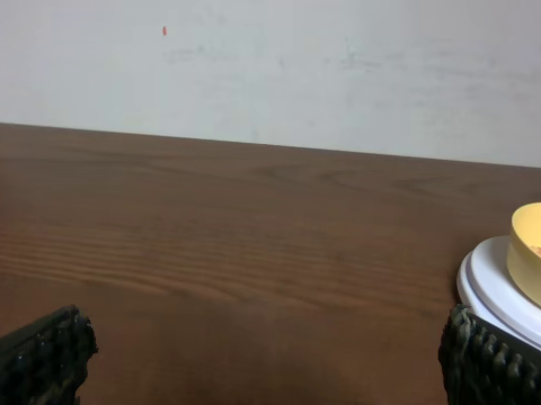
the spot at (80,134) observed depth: 604 millimeters.
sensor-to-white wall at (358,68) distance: 550 millimeters.
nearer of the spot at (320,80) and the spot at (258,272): The spot at (258,272).
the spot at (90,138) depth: 592 millimeters.
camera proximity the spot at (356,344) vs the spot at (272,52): The spot at (356,344).
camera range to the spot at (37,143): 570 millimeters.
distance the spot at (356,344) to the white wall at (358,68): 418 millimeters.
